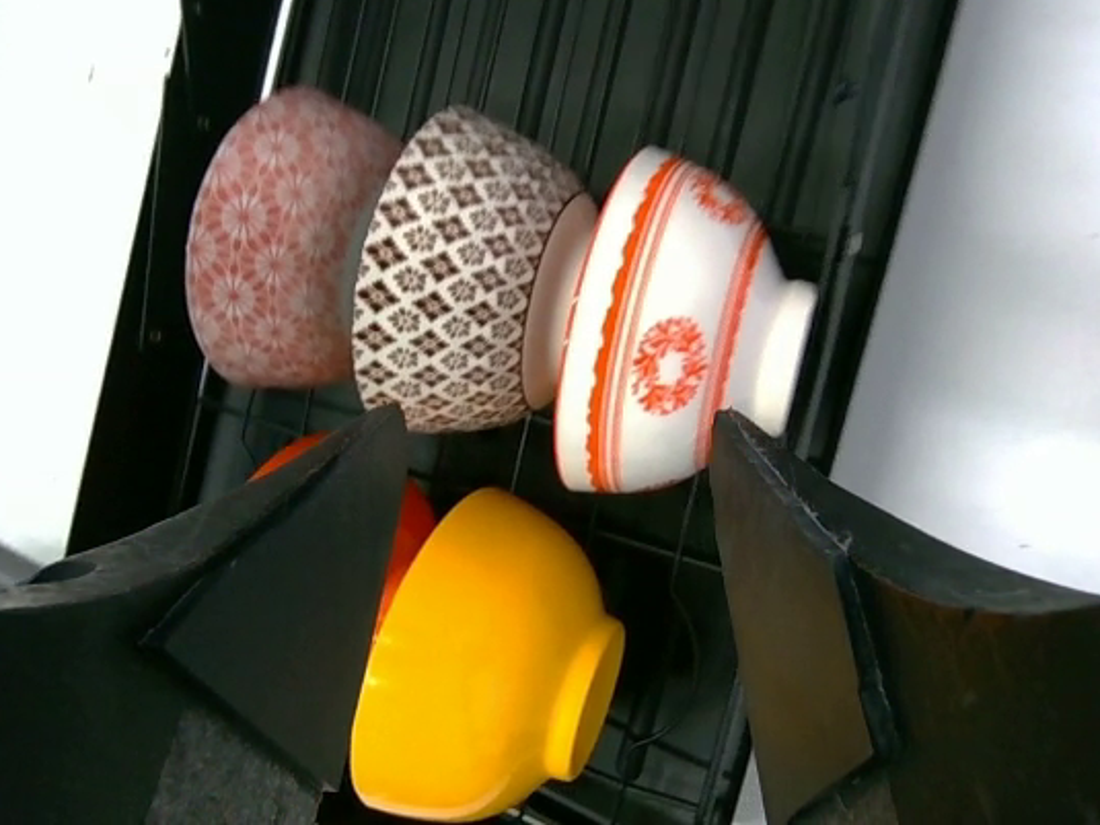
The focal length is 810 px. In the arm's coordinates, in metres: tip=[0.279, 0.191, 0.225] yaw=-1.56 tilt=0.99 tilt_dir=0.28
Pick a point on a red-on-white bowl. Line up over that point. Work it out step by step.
Red-on-white bowl: at (685, 330)
Where the gripper would land: (673, 412)
Error right in the image ≈ 0.005 m
Error up in the image ≈ 0.022 m
Image right, in the arm's axes = (cos(yaw), sin(yaw)) = (cos(-1.56), sin(-1.56)) = (0.011, -1.000)
Image up, in the arm's axes = (-sin(yaw), cos(yaw)) = (1.000, 0.011)
Move = error right * image right + error up * image up = 0.005 * (0.011, -1.000) + 0.022 * (1.000, 0.011) = (0.022, -0.005) m
Target = tip + move = (0.279, 0.191) + (0.022, -0.005) = (0.301, 0.186) m
Distance to move = sqrt(0.022^2 + (-0.005)^2) = 0.023 m
Already lined up (within 0.02 m)? 0.023 >= 0.02, so no
